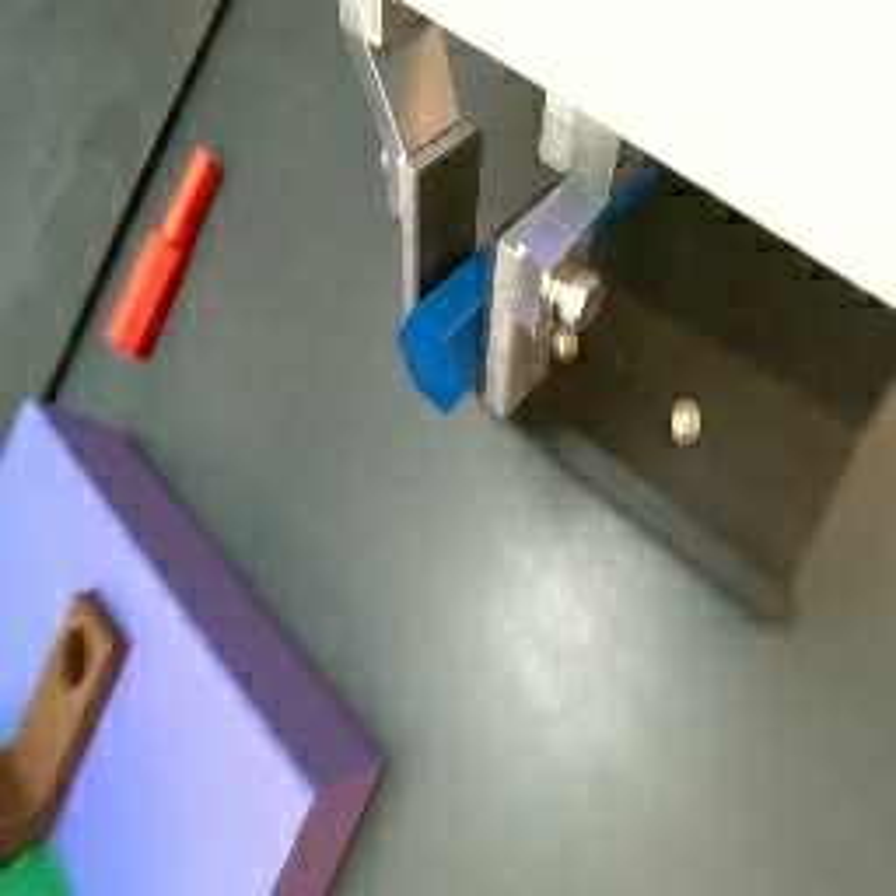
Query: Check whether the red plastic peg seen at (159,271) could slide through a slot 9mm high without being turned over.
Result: no
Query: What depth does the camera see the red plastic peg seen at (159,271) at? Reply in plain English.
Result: I'd say 319mm.
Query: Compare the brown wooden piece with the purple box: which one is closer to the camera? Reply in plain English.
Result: Looks like the purple box.
